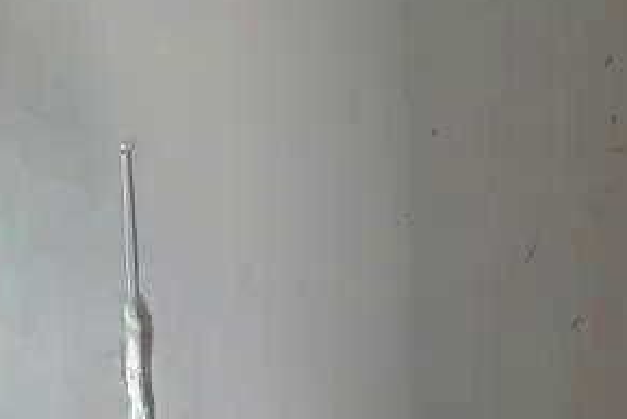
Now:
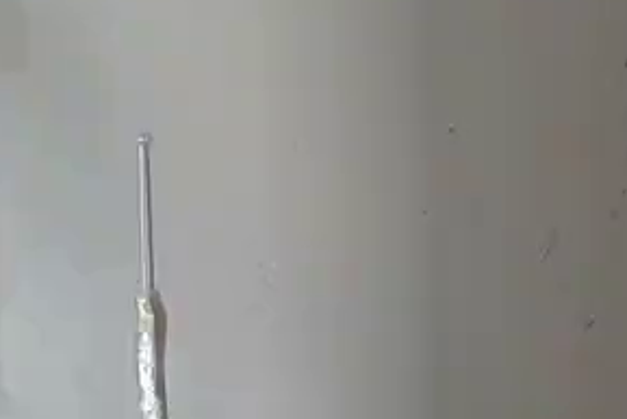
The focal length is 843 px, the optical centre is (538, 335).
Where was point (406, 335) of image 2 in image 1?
[392, 338]
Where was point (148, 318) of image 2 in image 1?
[134, 324]
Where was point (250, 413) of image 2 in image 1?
[237, 418]
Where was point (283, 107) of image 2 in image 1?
[264, 112]
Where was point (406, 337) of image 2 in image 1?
[392, 340]
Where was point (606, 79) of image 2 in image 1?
[586, 78]
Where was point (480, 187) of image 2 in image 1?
[463, 189]
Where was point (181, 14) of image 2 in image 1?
[160, 21]
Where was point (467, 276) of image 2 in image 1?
[451, 278]
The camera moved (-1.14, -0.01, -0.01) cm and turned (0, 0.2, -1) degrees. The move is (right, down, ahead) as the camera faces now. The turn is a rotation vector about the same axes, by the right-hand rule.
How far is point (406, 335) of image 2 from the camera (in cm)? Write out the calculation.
Same point in image 1: (392, 338)
Lens distortion: small
Corrected for the turn = (392, 338) rotated by (0, -0.2, 1) degrees = (389, 335)
Shift in x = 389 - 406 = -17 px
Pixels from centre = 389 - 538 = -149 px
Depth = (focal length * move right - pixels from centre * move ahead) / shift = (843 * (-1.14) - (-149) * (-0.01)) / (-17) = (-961.02 - 1.49) / (-17) = -962.51 / (-17) = 56.6 cm
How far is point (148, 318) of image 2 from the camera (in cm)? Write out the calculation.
Same point in image 1: (134, 324)
Lens distortion: small
Corrected for the turn = (134, 324) rotated by (0, -0.2, 1) degrees = (131, 317)
Shift in x = 131 - 148 = -17 px
Pixels from centre = 131 - 538 = -407 px
Depth = (focal length * move right - pixels from centre * move ahead) / shift = (843 * (-1.14) - (-407) * (-0.01)) / (-17) = (-961.02 - 4.07) / (-17) = -965.09 / (-17) = 56.8 cm
